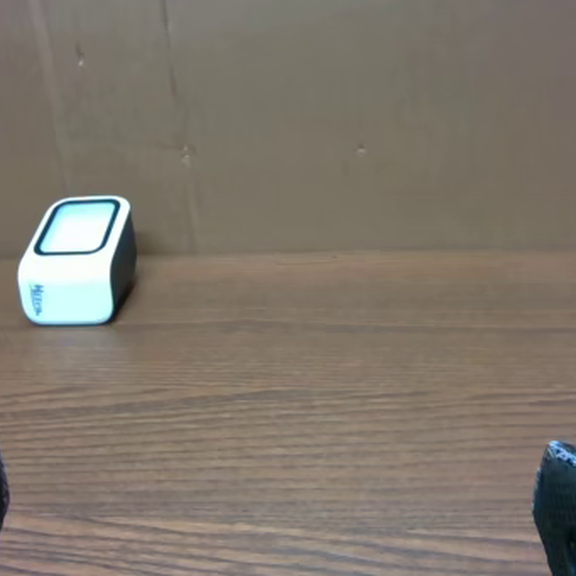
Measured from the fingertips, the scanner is 446 millimeters away.
